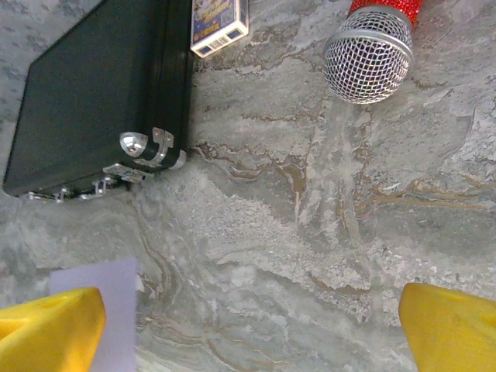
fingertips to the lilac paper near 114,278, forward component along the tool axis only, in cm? Roughly 18.7cm.
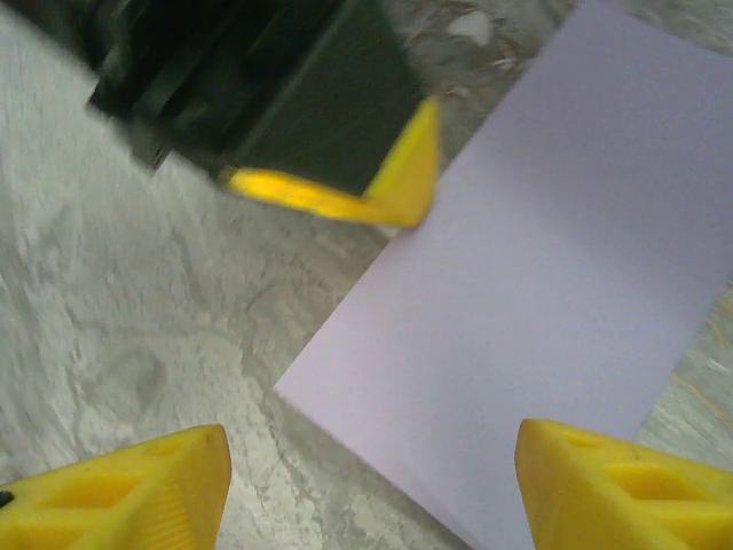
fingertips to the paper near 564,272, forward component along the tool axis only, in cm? Roughly 7.6cm.
